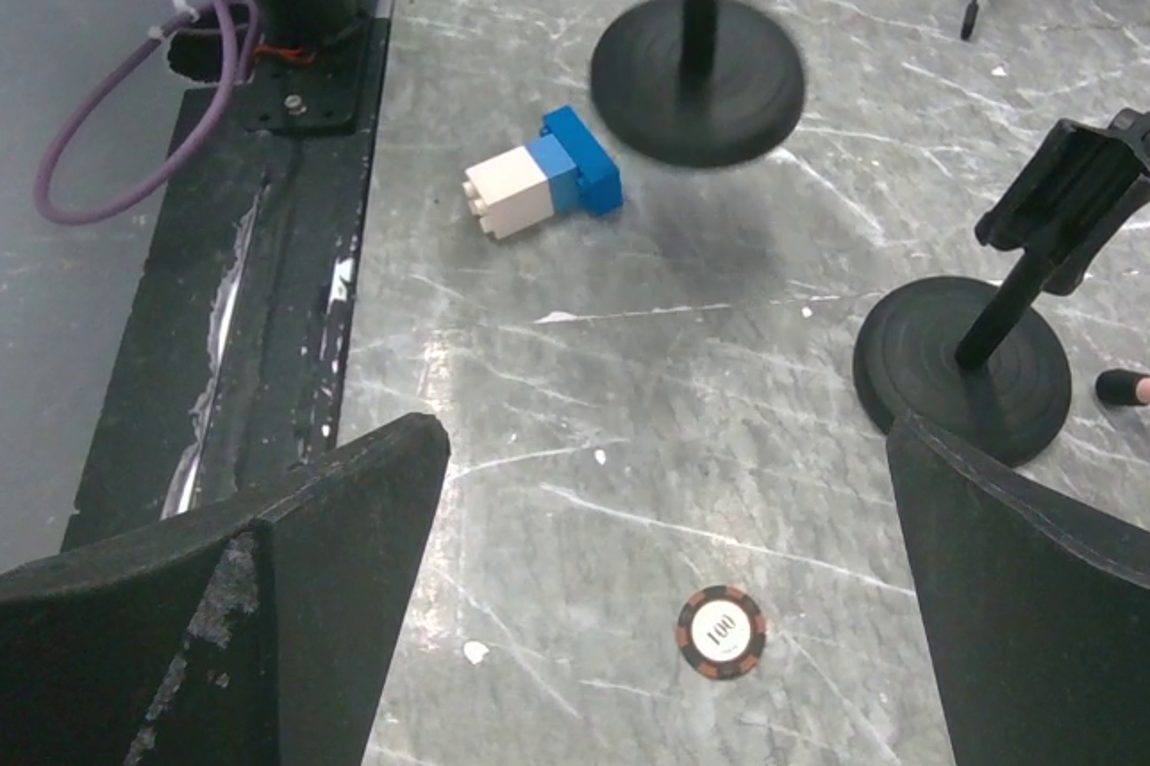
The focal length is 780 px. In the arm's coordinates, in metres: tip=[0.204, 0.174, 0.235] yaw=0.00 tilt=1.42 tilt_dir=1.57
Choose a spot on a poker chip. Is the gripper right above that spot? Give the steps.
Poker chip: at (722, 632)
Going straight down, the gripper lands at: (664, 652)
Error right in the image ≈ 0.026 m
Error up in the image ≈ 0.008 m
Image right, in the arm's axes = (cos(yaw), sin(yaw)) = (cos(0.00), sin(0.00)) = (1.000, 0.000)
Image up, in the arm's axes = (-sin(yaw), cos(yaw)) = (0.000, 1.000)
Move = error right * image right + error up * image up = 0.026 * (1.000, 0.000) + 0.008 * (0.000, 1.000) = (0.026, 0.008) m
Target = tip + move = (0.204, 0.174) + (0.026, 0.008) = (0.230, 0.182) m
Length of the move = sqrt(0.026^2 + 0.008^2) = 0.027 m
Lined up (within 0.02 m)? 0.027 >= 0.02, so no
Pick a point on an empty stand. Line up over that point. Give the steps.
Empty stand: at (974, 363)
Going straight down, the gripper lands at: (664, 652)
Error right in the image ≈ 0.156 m
Error up in the image ≈ 0.137 m
Image right, in the arm's axes = (cos(yaw), sin(yaw)) = (cos(0.00), sin(0.00)) = (1.000, 0.000)
Image up, in the arm's axes = (-sin(yaw), cos(yaw)) = (0.000, 1.000)
Move = error right * image right + error up * image up = 0.156 * (1.000, 0.000) + 0.137 * (0.000, 1.000) = (0.156, 0.137) m
Target = tip + move = (0.204, 0.174) + (0.156, 0.137) = (0.360, 0.311) m
Length of the move = sqrt(0.156^2 + 0.137^2) = 0.208 m
Lined up to begin with (within 0.02 m)? 0.208 >= 0.02, so no
